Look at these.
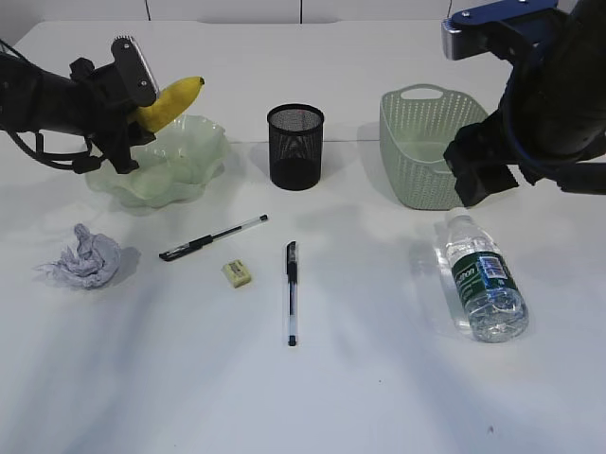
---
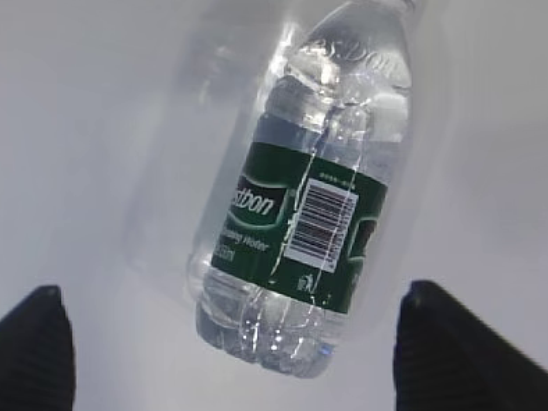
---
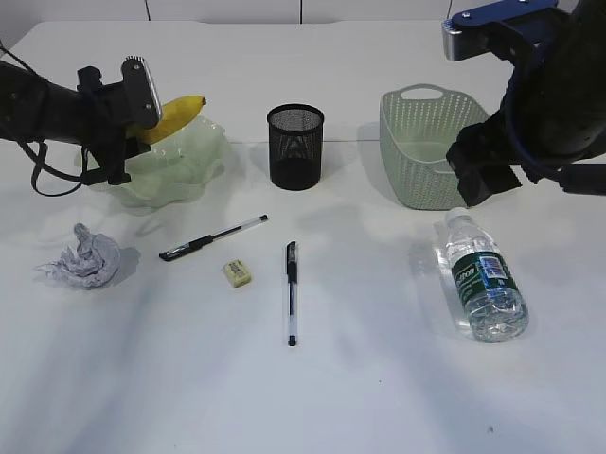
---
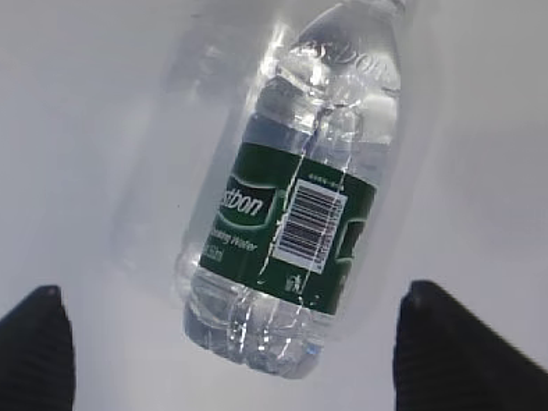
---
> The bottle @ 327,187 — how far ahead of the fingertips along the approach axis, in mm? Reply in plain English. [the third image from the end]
The axial distance from the jaws to the bottle @ 327,187 is 130 millimetres.
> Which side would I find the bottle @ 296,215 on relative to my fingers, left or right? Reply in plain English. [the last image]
Relative to the end effector, the bottle @ 296,215 falls on the right.
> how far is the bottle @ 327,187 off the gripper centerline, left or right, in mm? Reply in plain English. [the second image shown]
The TCP must translate sideways to align with the bottle @ 327,187, by 39 millimetres right.
